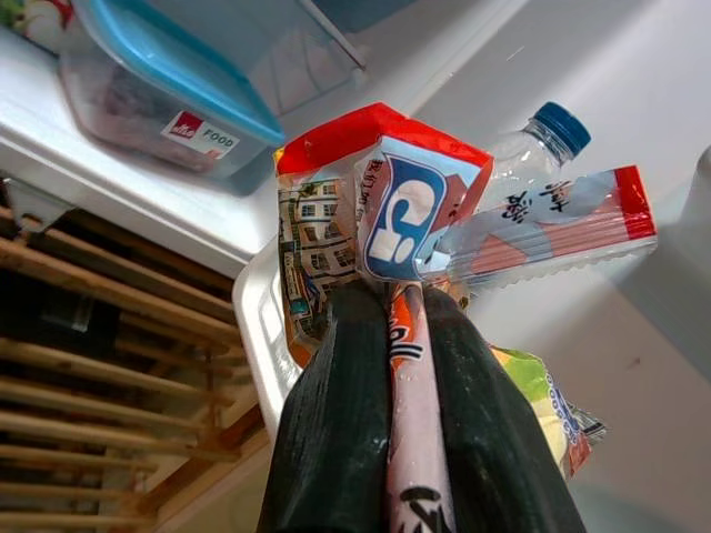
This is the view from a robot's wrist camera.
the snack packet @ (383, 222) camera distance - 8.3 cm
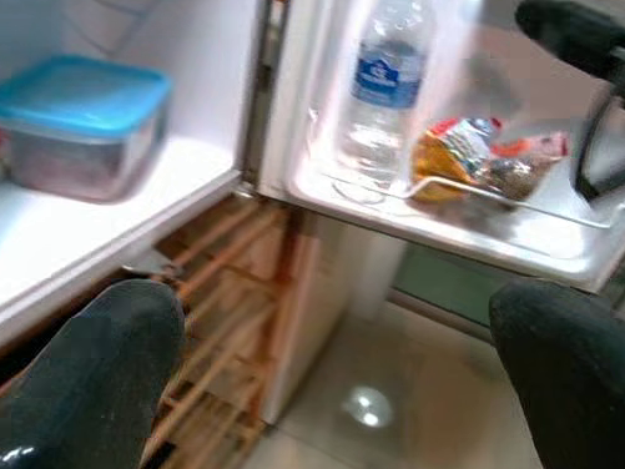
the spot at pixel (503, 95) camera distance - 52.6 cm
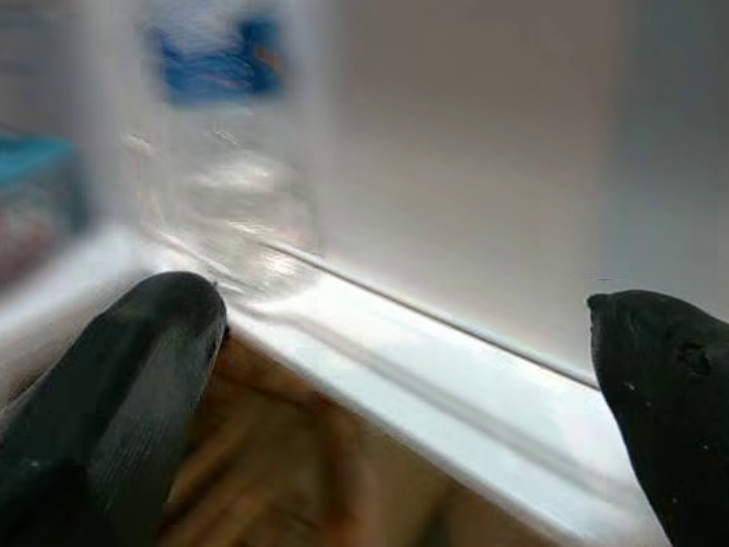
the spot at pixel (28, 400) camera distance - 6.4 cm
